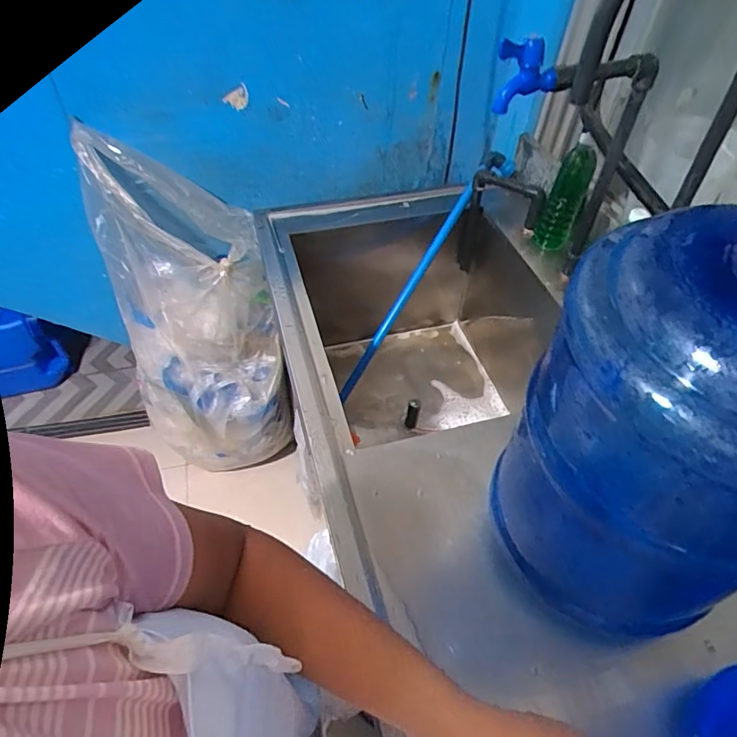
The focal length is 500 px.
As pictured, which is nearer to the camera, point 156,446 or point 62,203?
point 62,203

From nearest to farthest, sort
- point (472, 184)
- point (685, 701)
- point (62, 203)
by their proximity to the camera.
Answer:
point (685, 701) < point (472, 184) < point (62, 203)

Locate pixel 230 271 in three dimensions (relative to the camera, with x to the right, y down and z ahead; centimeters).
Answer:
(-30.5, -21.5, 109.9)

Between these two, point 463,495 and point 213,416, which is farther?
point 213,416

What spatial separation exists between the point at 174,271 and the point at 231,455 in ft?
1.861

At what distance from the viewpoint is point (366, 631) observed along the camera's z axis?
14.25 inches

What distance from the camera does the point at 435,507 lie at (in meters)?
0.641

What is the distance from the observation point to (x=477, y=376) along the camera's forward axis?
1.249 metres

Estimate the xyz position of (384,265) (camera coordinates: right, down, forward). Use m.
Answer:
(0.048, -0.312, 1.509)

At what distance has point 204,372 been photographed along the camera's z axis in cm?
127.3

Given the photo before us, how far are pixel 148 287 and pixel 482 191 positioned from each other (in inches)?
30.95

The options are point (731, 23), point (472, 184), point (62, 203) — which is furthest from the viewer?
point (62, 203)

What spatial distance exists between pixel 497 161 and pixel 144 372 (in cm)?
100.3

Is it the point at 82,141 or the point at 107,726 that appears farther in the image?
the point at 82,141

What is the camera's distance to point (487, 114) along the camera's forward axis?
1.224 meters

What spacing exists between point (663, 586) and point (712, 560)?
0.067 m

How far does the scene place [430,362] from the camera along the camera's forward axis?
4.180 ft

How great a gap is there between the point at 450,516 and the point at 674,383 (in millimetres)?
390

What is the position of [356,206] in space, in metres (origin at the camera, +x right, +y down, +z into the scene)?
(-0.025, -0.356, 1.096)

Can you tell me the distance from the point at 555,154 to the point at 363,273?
0.605 m

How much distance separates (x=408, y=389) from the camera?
3.987 ft

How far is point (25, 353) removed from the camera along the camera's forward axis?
1.842 meters

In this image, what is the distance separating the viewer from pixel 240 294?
3.786 feet
